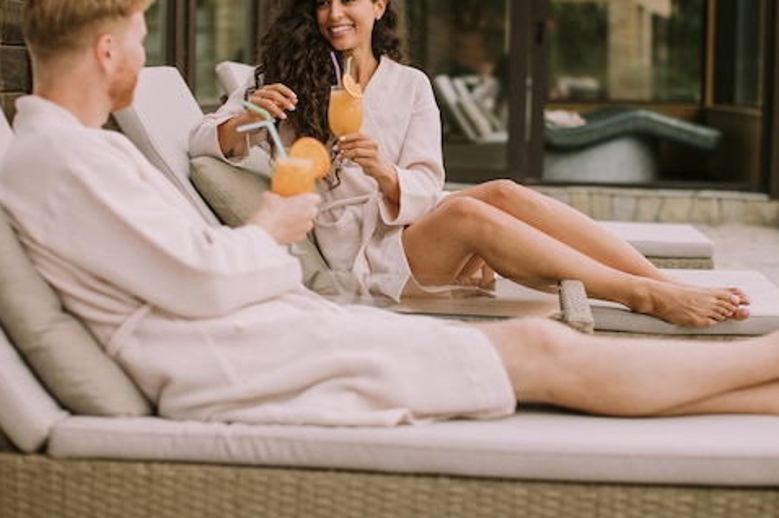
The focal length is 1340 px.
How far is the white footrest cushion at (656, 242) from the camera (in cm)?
421.5
